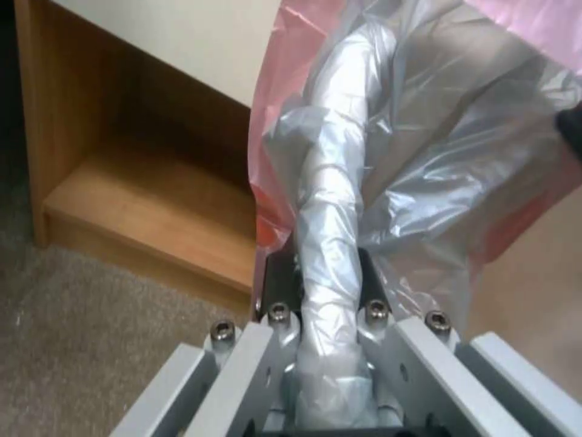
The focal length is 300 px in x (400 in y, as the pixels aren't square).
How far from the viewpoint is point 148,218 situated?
1.577 feet

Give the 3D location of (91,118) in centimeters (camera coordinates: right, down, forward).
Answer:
(-32.4, -12.6, 47.5)

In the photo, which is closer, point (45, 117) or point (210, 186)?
point (45, 117)

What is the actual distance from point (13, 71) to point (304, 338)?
646 millimetres

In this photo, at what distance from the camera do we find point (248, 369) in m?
0.078

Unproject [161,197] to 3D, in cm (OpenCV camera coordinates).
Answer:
(-22.8, -3.2, 51.8)

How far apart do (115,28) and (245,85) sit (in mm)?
138

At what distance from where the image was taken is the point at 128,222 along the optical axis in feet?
1.510

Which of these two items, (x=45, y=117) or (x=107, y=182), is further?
(x=107, y=182)

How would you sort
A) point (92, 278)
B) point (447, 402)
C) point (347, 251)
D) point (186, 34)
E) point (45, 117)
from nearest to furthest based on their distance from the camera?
point (447, 402)
point (347, 251)
point (186, 34)
point (45, 117)
point (92, 278)

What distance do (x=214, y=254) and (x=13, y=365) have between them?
0.882 feet

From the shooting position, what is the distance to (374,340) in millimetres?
96

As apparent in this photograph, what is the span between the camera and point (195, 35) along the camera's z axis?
304mm

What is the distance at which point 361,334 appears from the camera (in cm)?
9.7

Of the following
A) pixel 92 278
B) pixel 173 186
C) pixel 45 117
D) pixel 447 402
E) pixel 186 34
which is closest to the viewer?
pixel 447 402

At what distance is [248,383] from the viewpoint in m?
0.074

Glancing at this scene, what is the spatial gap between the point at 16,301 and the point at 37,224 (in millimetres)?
87

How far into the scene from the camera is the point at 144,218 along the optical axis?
1.566 feet

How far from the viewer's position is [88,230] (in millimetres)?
444

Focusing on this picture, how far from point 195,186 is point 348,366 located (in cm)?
52.8

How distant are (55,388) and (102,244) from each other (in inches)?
6.35

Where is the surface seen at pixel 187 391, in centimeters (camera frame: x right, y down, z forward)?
(-2.8, 3.4, 7.9)
